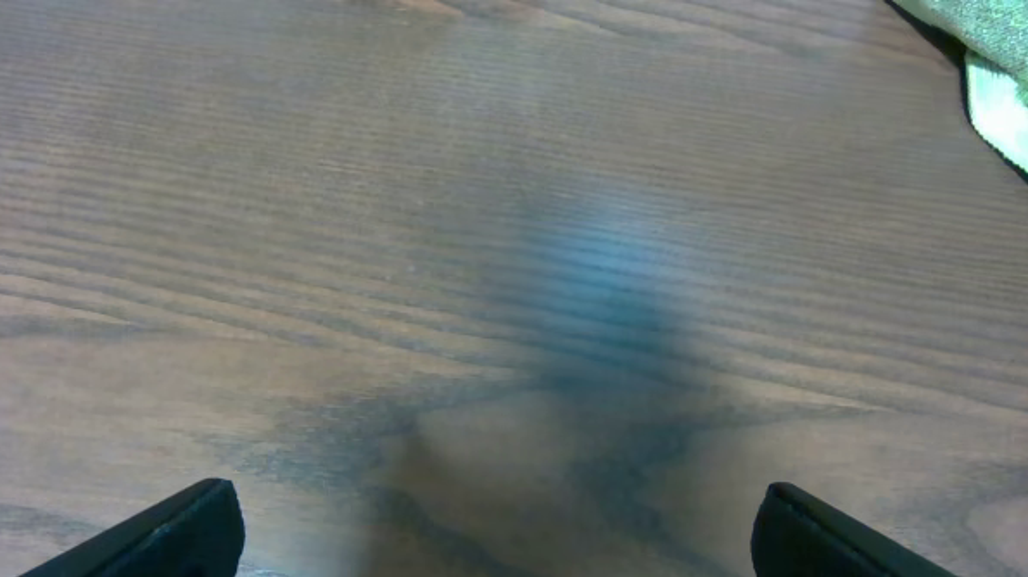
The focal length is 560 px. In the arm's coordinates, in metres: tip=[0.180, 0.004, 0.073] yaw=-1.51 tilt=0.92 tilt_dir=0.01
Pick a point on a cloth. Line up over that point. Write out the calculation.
Cloth: pixel (1009, 69)
Going straight down, the gripper lands at: (472, 546)
Gap right in the picture: about 0.246 m
Gap up in the picture: about 0.206 m
Picture right, in the arm's axes = (cos(yaw), sin(yaw)) = (cos(-1.51), sin(-1.51)) = (0.061, -0.998)
Picture up, in the arm's axes = (-sin(yaw), cos(yaw)) = (0.998, 0.061)
Move = gap right * picture right + gap up * picture up = 0.246 * (0.061, -0.998) + 0.206 * (0.998, 0.061) = (0.221, -0.233) m
Target = tip + move = (0.180, 0.004) + (0.221, -0.233) = (0.401, -0.229) m
Distance to move = sqrt(0.221^2 + (-0.233)^2) = 0.321 m
Lined up before the move (within 0.02 m)? 0.321 >= 0.02, so no
